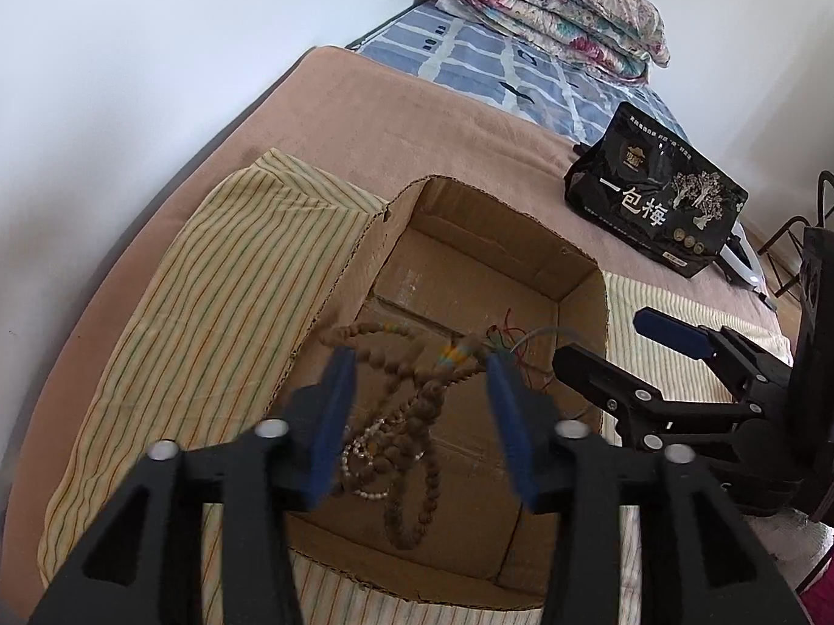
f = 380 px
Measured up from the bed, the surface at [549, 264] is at 4.1 centimeters.
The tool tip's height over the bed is 11.9 centimeters.
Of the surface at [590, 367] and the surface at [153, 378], the surface at [590, 367] is higher.
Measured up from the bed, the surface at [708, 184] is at 12.8 centimeters.
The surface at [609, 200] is 4.0 centimeters above the bed.
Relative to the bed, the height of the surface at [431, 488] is 1.8 centimeters.
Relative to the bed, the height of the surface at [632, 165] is 8.8 centimeters.
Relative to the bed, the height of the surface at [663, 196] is 7.7 centimeters.
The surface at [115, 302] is 0.0 centimeters above the bed.
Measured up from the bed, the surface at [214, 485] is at 15.0 centimeters.
